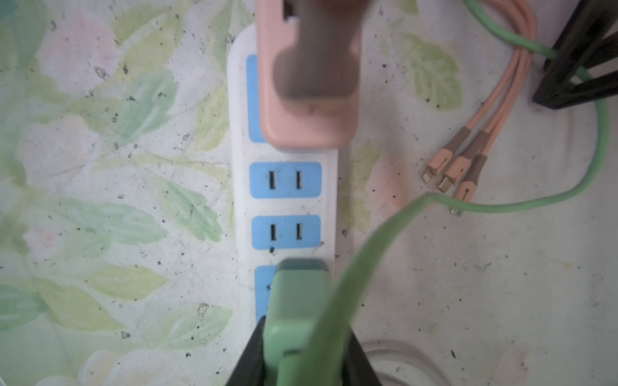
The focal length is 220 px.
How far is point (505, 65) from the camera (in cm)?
13.2
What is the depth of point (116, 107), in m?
0.12
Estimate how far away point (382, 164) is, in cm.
13.6
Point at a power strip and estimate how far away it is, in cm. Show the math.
Pixel: (284, 182)
Edge pixels: (233, 183), (337, 178)
Size in the image = √((337 − 233)² + (183 − 178)²) = 104 px
True size ≈ 5.1 cm
Depth = focal length × true size / size in the image = 220 × 5.1 / 104 = 10.8 cm
